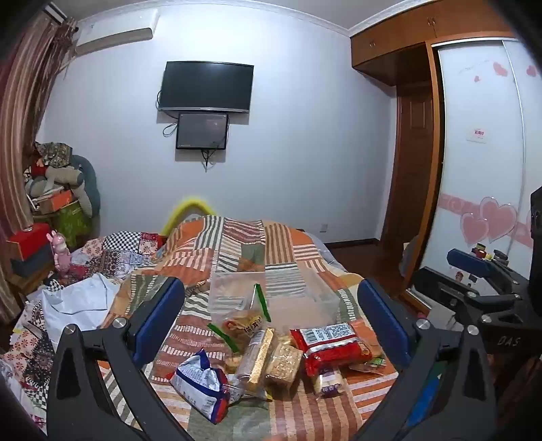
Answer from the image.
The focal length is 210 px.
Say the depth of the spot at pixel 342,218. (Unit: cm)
Close to 220.2 cm.
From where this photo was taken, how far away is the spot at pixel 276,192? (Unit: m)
1.866 m, roughly.
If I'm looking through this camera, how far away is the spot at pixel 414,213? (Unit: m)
Estimated at 1.850 m.
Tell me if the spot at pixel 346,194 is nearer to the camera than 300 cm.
yes
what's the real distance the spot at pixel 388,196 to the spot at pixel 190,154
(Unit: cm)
It's about 219.0 cm.
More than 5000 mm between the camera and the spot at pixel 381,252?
no
